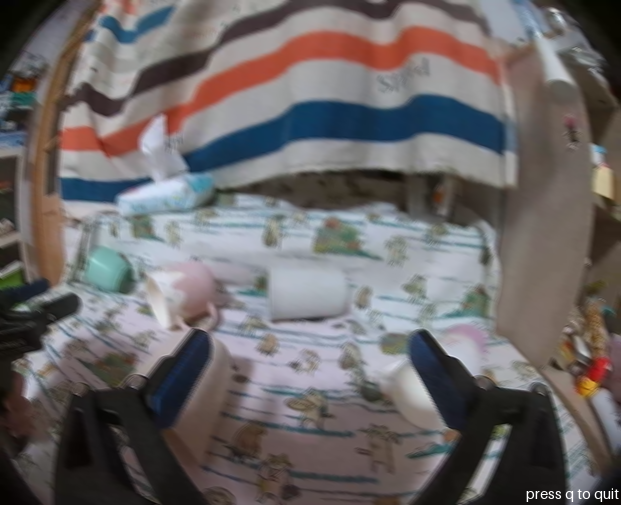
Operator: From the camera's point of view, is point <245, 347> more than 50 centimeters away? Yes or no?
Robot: no
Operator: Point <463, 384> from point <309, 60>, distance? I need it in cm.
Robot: about 41.6 centimeters
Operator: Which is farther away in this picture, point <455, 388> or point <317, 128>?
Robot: point <317, 128>
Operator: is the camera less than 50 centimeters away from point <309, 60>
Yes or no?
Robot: yes
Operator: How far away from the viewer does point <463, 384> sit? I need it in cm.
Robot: about 6.4 centimeters
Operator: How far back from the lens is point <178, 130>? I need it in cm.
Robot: about 40.4 centimeters
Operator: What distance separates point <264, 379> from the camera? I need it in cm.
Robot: about 22.6 centimeters
